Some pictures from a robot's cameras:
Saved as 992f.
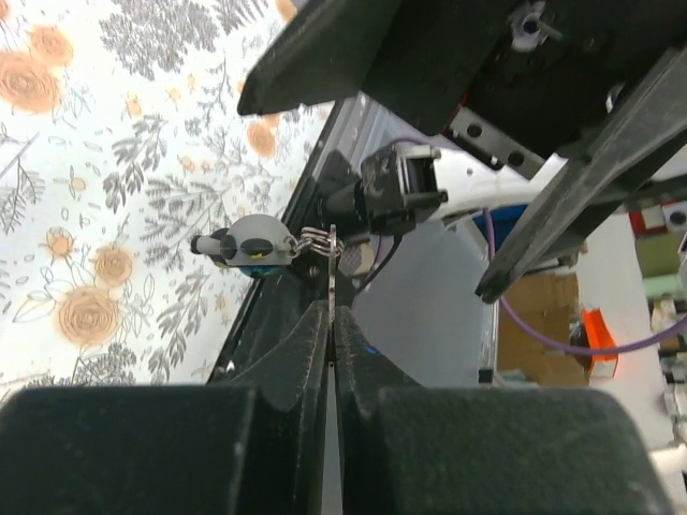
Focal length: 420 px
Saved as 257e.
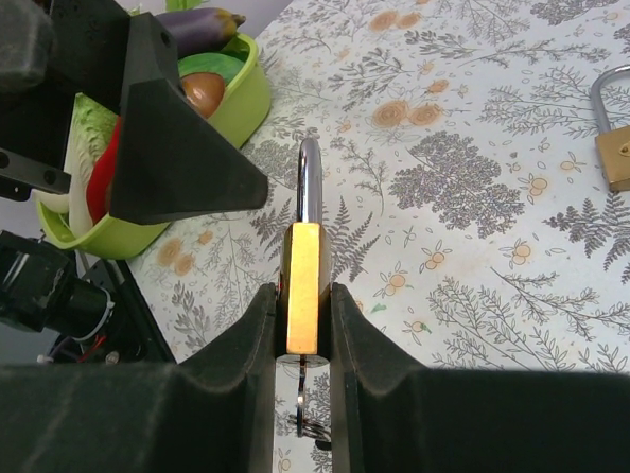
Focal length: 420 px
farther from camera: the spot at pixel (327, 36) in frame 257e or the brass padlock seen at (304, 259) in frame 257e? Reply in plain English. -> Of the spot at pixel (327, 36) in frame 257e and the brass padlock seen at (304, 259) in frame 257e, the one farther from the camera is the spot at pixel (327, 36) in frame 257e.
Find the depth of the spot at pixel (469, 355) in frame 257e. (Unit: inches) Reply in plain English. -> In camera coordinates, the spot at pixel (469, 355) in frame 257e has a depth of 11.1 inches.
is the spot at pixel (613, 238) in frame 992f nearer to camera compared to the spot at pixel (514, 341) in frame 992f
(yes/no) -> No.
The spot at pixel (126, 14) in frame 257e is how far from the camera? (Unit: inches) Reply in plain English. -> From the lens, the spot at pixel (126, 14) in frame 257e is about 7.7 inches away.
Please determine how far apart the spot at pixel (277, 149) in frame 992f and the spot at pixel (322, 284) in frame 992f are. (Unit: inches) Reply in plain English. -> The actual distance between the spot at pixel (277, 149) in frame 992f and the spot at pixel (322, 284) in frame 992f is close to 6.4 inches.
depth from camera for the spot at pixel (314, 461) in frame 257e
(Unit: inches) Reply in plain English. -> The camera's distance to the spot at pixel (314, 461) in frame 257e comes out to 11.5 inches.
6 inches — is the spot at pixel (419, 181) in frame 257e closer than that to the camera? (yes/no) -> No.
